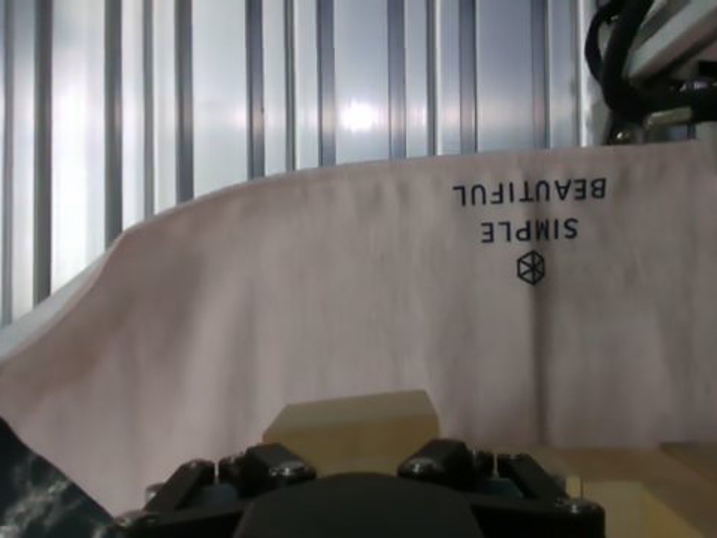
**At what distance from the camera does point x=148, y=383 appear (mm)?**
374 mm.

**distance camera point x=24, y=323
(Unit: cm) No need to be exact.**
Somewhere near 34 cm.

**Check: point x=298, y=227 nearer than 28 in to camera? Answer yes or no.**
yes

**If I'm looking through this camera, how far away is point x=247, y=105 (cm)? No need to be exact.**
That's 38 cm.

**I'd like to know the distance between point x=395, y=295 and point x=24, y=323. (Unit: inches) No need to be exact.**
That's roughly 7 in.

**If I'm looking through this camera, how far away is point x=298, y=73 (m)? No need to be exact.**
The depth is 0.38 m.

